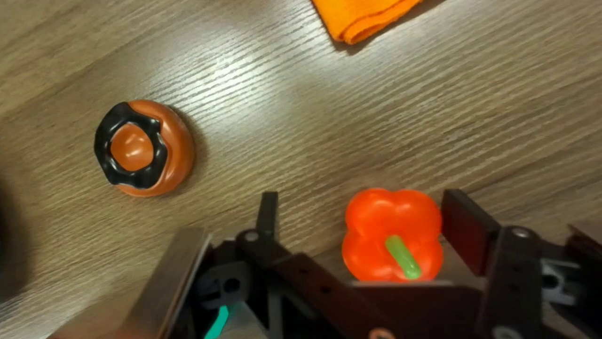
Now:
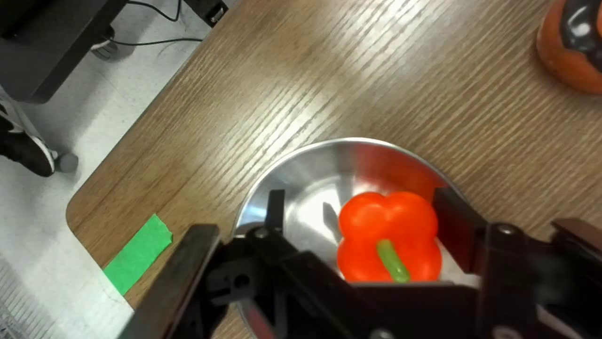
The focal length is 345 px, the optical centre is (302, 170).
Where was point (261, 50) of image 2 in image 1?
out of view
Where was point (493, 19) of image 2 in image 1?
[101, 93]
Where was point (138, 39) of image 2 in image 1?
out of view
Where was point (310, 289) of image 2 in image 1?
on the gripper
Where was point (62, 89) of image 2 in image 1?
out of view
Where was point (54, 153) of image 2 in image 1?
out of view
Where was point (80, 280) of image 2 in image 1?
out of view
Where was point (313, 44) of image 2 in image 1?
out of view
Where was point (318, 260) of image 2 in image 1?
on the gripper
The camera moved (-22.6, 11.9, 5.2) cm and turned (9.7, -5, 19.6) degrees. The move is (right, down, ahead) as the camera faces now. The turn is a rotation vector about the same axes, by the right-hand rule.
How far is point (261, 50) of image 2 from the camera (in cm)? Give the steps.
Same point in image 1: out of view, so can't triangulate
Depth by eye ≈ 22.3 cm
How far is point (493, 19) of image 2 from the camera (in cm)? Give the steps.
Same point in image 1: (101, 93)
Lens distortion: small
Without the rotation = (101, 93) rotated by (-9.7, 5, -19.6) degrees = (137, 216)
Shift in x = 137 - 493 = -356 px
Pixels from centre = 137 - 302 = -165 px
Depth = (focal length × move right - pixels from centre × move ahead) / shift = (345 × (-22.6) - (-165) × 5.2) / (-356) = (-7797 - (-858)) / (-356) = -6939 / (-356) = 19.5 cm
